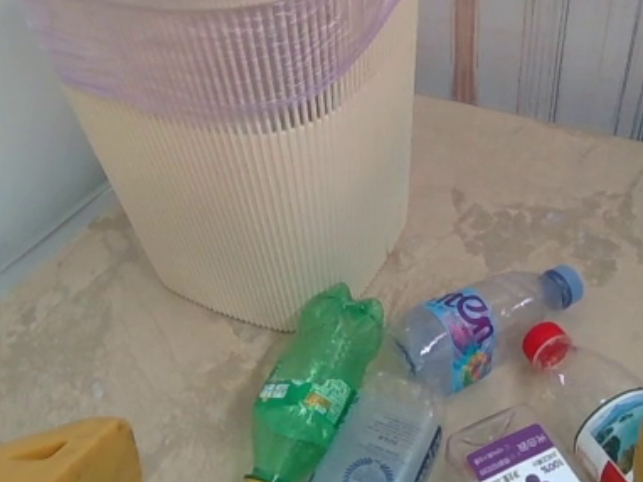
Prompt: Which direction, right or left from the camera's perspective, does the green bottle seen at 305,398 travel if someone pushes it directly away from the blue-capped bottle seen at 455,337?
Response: Left

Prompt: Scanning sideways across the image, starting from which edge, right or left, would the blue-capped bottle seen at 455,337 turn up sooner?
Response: Right

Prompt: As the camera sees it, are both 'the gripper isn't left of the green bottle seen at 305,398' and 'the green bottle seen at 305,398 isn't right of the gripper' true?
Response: Yes

